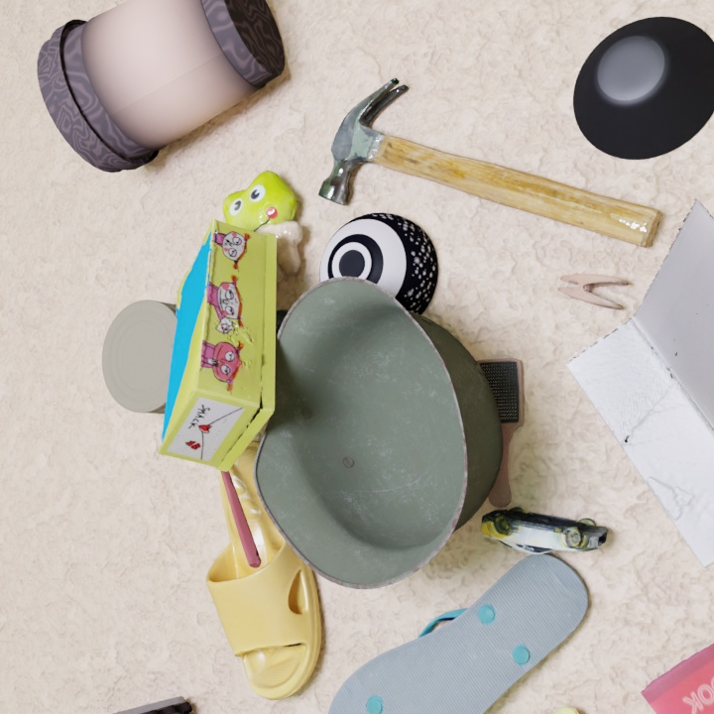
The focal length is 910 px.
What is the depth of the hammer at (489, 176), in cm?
84.6
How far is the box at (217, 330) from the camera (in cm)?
88.8
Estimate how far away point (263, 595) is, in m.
0.886
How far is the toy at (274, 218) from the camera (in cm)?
97.0
